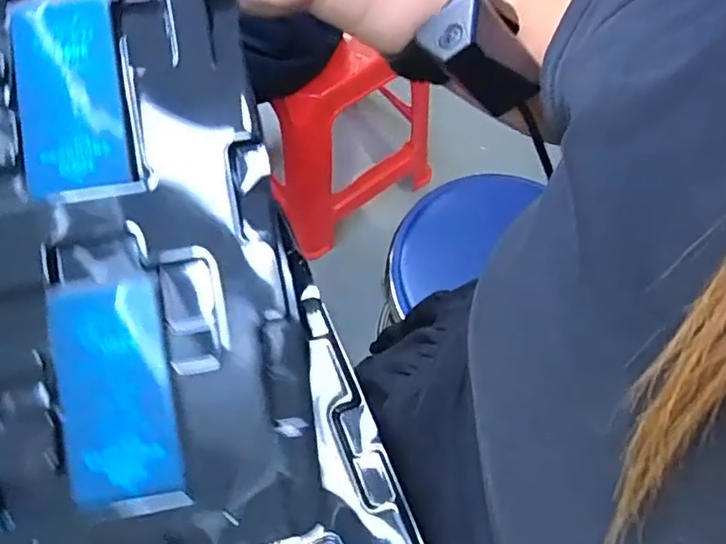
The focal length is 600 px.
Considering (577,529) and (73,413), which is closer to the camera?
(577,529)

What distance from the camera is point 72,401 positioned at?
23.3 cm

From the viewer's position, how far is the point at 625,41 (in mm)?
194

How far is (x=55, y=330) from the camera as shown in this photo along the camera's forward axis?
23.3 centimetres

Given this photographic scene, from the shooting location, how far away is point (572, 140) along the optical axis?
0.631 feet

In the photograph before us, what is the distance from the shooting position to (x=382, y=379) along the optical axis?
46.0 centimetres

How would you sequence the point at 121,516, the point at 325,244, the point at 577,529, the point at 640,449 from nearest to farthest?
the point at 640,449 < the point at 577,529 < the point at 121,516 < the point at 325,244

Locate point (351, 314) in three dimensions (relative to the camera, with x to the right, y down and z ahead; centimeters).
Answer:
(-2.6, 8.7, 124.8)

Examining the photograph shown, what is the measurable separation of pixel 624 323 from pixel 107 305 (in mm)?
186

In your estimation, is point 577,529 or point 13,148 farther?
point 13,148

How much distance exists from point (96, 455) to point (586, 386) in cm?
18.0

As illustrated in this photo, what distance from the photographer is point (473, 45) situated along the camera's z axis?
0.850 ft

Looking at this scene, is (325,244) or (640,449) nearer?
(640,449)

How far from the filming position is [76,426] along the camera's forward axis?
0.232 m

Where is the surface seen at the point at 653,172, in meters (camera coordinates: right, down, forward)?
(0.080, -0.028, 0.171)

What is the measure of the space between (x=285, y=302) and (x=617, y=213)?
0.133 m

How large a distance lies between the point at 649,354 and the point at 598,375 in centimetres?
1.7

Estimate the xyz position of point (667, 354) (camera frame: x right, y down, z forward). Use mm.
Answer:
(79, 21, 166)

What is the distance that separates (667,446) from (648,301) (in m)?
0.037

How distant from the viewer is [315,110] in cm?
100.1

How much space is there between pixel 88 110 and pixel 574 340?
0.670 feet

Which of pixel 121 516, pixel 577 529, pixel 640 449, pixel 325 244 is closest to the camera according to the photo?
pixel 640 449

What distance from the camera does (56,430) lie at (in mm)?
231
